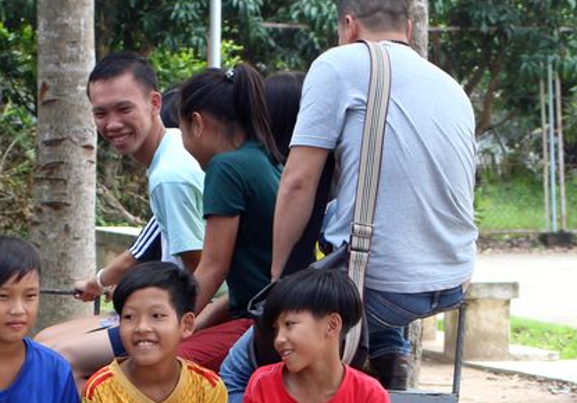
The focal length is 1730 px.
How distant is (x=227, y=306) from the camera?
5.07 meters

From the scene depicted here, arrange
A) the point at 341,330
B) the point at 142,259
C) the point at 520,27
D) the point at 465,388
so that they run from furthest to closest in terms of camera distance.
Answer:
1. the point at 520,27
2. the point at 465,388
3. the point at 142,259
4. the point at 341,330

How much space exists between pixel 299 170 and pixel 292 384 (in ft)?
2.12

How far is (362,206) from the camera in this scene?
4.70 meters

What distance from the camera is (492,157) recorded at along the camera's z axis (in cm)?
2645

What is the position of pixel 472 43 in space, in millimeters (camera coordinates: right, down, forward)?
(2555, -2195, 24491)

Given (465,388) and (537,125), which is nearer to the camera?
(465,388)

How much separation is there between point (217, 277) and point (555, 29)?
19.8 metres

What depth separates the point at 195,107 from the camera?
16.5ft

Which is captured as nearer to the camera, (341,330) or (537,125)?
(341,330)

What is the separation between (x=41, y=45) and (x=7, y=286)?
5168mm

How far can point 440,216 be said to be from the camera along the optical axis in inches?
189

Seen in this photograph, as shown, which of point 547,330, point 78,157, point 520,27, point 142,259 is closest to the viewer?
point 142,259

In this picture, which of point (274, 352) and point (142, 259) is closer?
point (274, 352)

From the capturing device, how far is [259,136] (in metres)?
5.09

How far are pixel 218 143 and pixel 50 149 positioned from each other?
423 centimetres

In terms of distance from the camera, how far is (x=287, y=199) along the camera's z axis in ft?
15.5

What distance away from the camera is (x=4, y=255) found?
4.29 meters

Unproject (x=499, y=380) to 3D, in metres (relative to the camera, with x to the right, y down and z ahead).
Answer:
(1.51, 1.28, 12.44)

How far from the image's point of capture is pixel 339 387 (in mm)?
4395

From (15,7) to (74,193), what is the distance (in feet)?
38.5

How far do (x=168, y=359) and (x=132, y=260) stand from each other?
4.35ft

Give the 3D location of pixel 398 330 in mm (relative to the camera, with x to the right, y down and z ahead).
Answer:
(310, 363, 4889)
